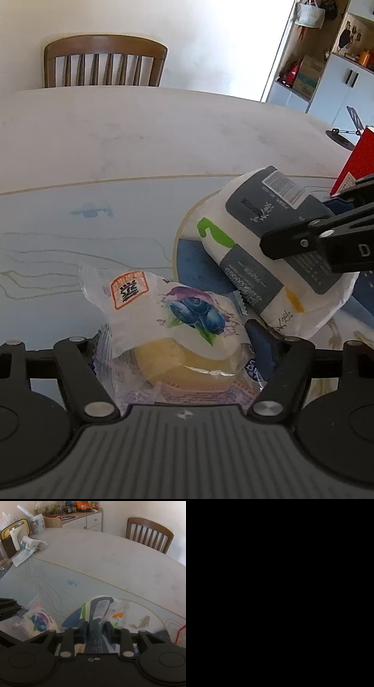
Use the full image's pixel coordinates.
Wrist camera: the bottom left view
[request] How much greater is the camera distance to the dispenser @ 16,536 than to the white tissue pack @ 100,611 in mm? Reply in plain English.
[reply] Roughly 232 mm farther from the camera.
[request] How much greater is the camera distance to the point at 79,568 than to the point at 63,664 in mm? Reply in plain English.
[reply] Roughly 255 mm farther from the camera.
[request] How much greater is the camera distance to the point at 18,571 than to the point at 49,626 in mm? Reply in plain English.
[reply] Roughly 153 mm farther from the camera.
[request] What distance is the point at 88,557 from the camera at in mm? Reply in plain English.
[reply] The point at 88,557 sits about 336 mm away.
[request] What is the true 3D distance from the white tissue pack @ 100,611 to the dispenser @ 16,536 in mm? Reply in plain English.
[reply] About 531 mm.
